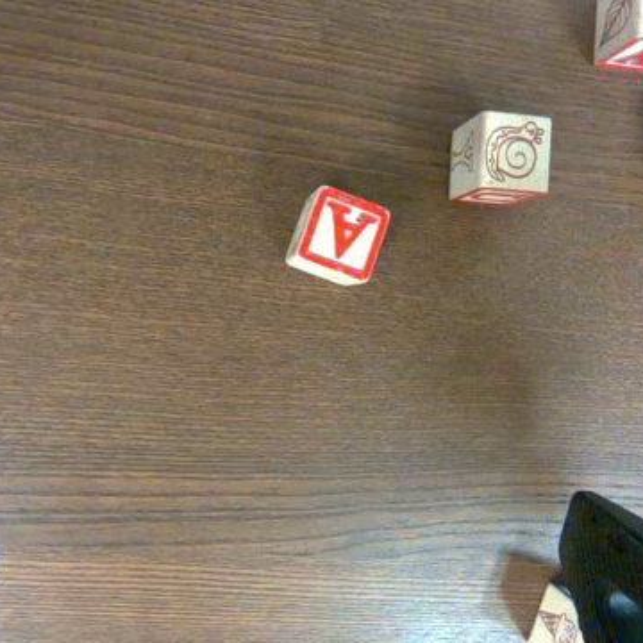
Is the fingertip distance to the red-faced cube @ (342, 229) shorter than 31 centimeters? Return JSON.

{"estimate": true}

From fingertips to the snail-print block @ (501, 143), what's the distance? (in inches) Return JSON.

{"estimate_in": 7.7}

